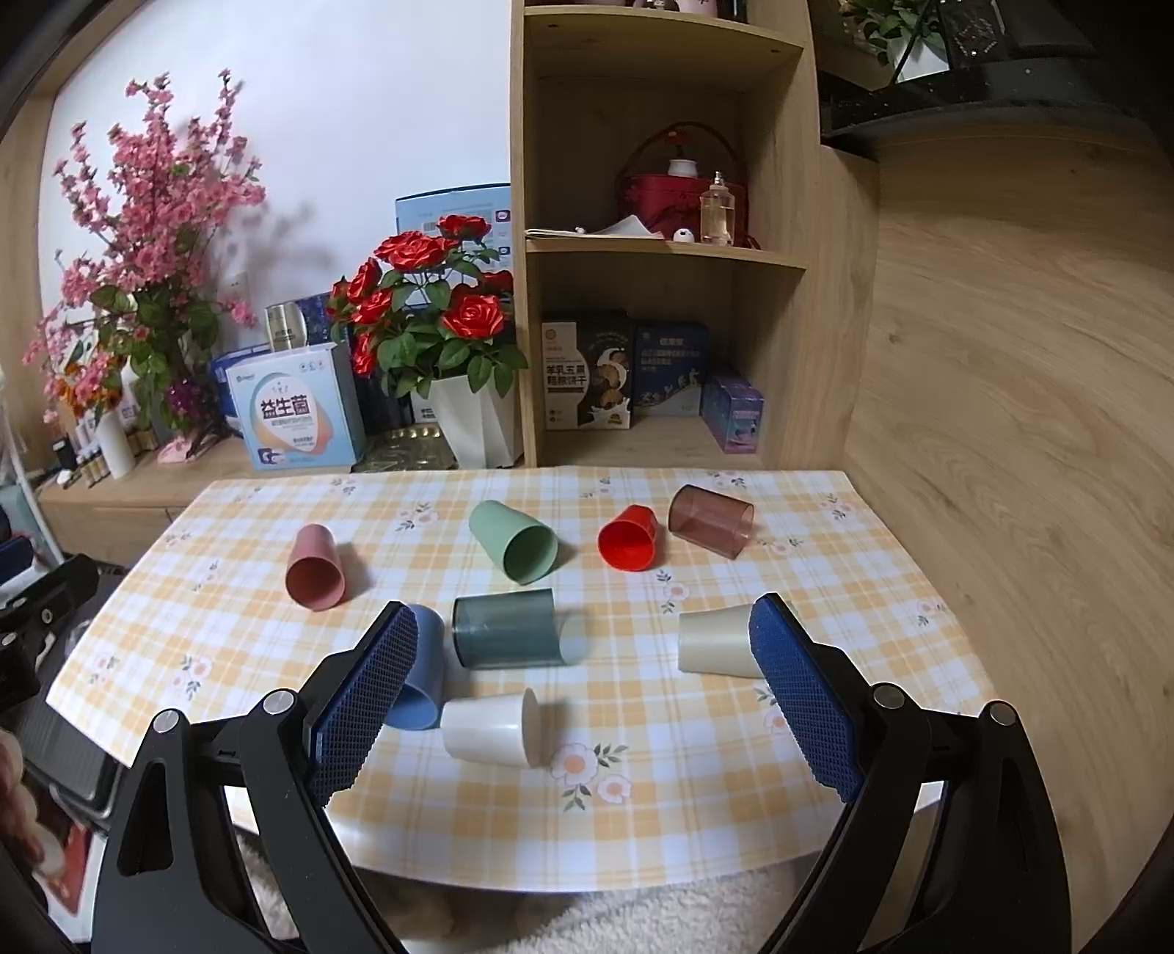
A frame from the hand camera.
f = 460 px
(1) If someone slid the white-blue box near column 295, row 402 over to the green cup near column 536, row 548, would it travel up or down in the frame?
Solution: Down.
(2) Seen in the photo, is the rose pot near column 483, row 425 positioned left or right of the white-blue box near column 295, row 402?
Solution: Right.
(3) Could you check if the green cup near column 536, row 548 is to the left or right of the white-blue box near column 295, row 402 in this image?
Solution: Right.
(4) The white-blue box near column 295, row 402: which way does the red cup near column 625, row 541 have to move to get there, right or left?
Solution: Left.
